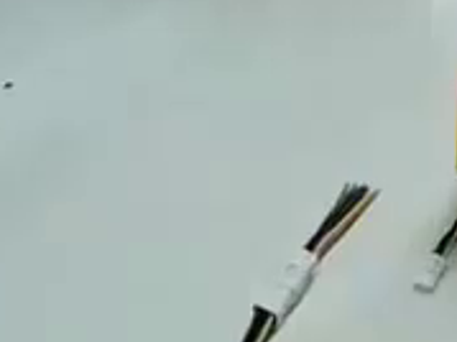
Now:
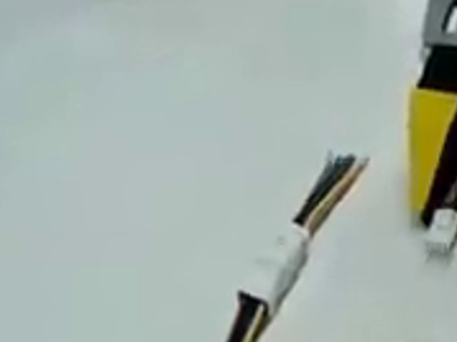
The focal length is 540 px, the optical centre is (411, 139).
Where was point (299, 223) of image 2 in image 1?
[310, 249]
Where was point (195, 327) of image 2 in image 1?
[216, 332]
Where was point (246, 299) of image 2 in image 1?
[259, 312]
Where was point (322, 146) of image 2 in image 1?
[342, 174]
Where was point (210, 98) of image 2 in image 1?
[246, 114]
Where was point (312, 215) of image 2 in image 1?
[322, 242]
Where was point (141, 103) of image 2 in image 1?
[183, 113]
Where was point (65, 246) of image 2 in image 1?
[109, 248]
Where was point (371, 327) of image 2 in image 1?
out of view
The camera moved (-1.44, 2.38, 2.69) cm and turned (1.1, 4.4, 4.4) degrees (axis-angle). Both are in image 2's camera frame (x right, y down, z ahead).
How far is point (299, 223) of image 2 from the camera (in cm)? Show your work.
In image 1: (310, 249)
Lens distortion: small
Without the rotation = (310, 249) rotated by (-1.1, -4.4, -4.4) degrees = (275, 271)
Parallax in y = 271 - 223 = 48 px
Pixels from centre = 271 - 139 = 132 px
Depth = (focal length · move down - pixels from centre · move ahead) / parallax = (540 · 2.38 - 132 · 2.69) / 48 = (1285.2 - 355.08) / 48 = 930.12 / 48 = 19.4 cm
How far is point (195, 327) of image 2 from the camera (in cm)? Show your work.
In image 1: (216, 332)
Lens distortion: too large to triangulate
Estimated depth ≈ 15.1 cm
